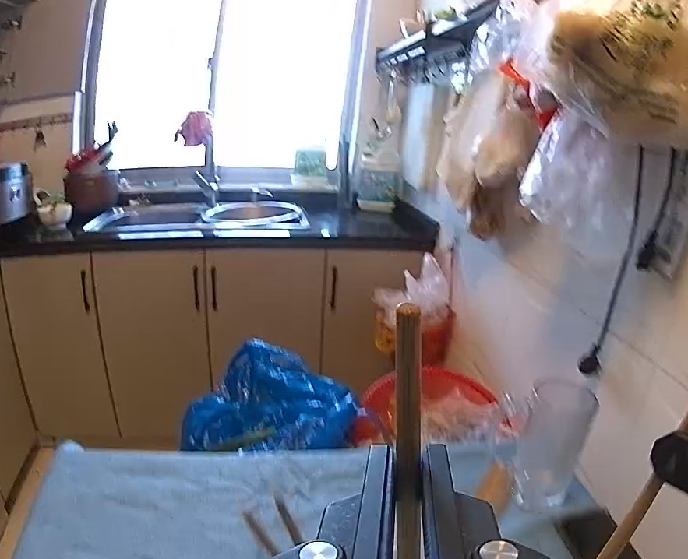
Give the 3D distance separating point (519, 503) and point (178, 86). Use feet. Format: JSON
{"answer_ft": 6.3}
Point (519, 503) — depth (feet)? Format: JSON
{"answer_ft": 1.7}
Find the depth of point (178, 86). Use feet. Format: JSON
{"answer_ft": 5.9}
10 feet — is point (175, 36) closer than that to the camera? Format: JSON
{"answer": true}
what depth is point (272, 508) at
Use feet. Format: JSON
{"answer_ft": 1.6}
